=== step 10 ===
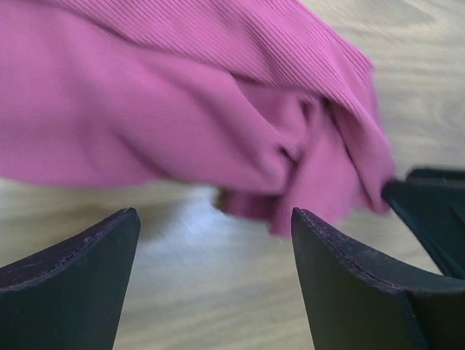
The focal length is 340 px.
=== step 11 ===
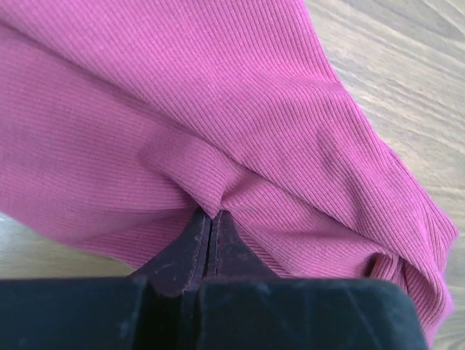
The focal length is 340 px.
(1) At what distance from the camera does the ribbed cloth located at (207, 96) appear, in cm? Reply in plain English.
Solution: I'd say 12.7 cm.
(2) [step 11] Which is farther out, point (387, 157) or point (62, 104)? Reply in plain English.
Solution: It would be point (387, 157).
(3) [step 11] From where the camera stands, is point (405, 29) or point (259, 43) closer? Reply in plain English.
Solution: Point (259, 43) is in front.
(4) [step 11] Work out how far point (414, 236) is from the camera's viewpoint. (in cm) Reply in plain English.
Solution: It's about 15.1 cm away.
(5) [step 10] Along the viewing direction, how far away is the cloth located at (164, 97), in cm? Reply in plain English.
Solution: The cloth located at (164, 97) sits about 14.0 cm away.
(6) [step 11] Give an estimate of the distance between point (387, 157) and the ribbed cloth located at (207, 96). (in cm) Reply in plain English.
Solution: They're about 8.6 cm apart.
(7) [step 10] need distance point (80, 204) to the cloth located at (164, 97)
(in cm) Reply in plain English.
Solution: Looks like 6.5 cm.
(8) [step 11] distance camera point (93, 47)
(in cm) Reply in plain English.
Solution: Around 11.3 cm.
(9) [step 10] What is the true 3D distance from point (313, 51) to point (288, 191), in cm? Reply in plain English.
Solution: That's roughly 6.5 cm.
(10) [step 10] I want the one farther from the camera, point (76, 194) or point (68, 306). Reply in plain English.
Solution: Point (76, 194) sits farther back.
